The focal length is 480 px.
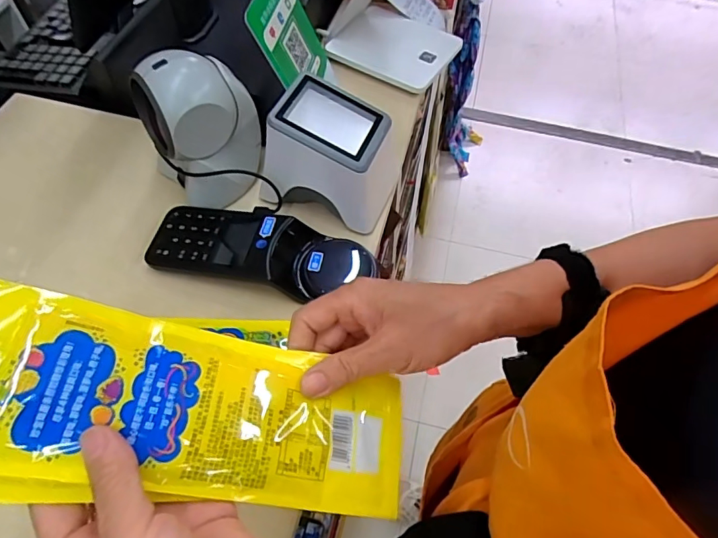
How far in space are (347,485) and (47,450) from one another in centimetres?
15.5

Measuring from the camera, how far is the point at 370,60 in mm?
634

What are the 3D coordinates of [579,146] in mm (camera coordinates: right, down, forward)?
(827, -460, 1800)

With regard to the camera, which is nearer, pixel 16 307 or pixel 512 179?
pixel 16 307

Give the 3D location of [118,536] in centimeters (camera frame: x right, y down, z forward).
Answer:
(-9.5, 10.6, 19.0)

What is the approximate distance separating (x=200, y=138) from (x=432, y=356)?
11.61 inches

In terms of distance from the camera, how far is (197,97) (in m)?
0.437

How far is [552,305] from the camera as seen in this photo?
305 mm

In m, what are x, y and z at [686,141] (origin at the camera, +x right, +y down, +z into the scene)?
(1.392, -0.542, 2.046)

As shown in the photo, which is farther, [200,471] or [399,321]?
[399,321]

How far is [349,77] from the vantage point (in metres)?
0.643

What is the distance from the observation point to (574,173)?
1.739m

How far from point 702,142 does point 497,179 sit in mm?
1039

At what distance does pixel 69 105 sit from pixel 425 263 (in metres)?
1.157

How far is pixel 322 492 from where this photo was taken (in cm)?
27.3

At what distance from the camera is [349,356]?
0.959 ft

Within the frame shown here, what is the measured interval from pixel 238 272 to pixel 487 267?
1239 mm

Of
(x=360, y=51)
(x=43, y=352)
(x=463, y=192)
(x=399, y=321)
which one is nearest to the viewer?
(x=43, y=352)

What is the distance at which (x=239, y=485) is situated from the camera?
0.252 metres

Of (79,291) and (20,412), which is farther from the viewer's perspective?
(79,291)

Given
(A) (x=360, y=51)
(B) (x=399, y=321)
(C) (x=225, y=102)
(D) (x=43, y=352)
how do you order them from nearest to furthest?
(D) (x=43, y=352) < (B) (x=399, y=321) < (C) (x=225, y=102) < (A) (x=360, y=51)

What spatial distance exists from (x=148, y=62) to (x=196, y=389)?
12.06 inches

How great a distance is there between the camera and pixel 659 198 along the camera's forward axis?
5.677 ft
